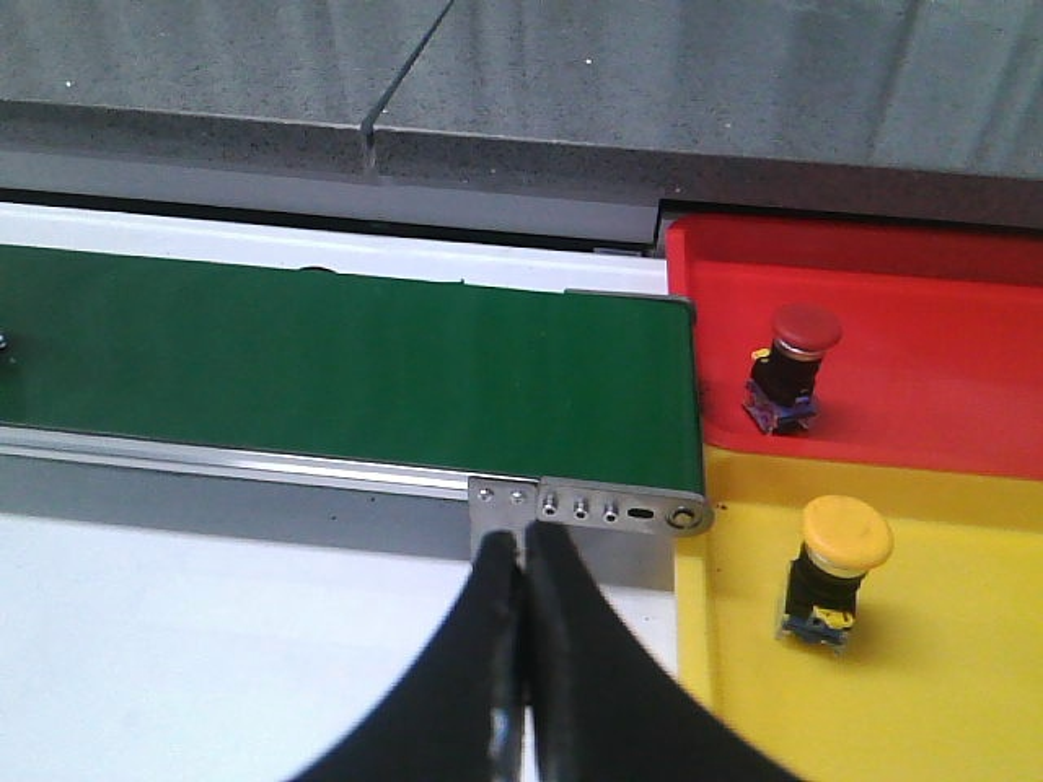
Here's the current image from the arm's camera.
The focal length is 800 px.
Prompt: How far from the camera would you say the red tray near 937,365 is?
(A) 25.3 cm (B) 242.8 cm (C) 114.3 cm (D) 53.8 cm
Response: D

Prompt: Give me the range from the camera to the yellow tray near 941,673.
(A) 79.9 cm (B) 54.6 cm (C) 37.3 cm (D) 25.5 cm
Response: C

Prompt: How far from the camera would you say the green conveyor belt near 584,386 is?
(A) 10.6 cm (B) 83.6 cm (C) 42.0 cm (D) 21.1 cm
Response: C

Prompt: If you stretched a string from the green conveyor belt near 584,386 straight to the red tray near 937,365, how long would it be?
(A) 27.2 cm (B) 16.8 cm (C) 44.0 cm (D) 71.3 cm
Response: A

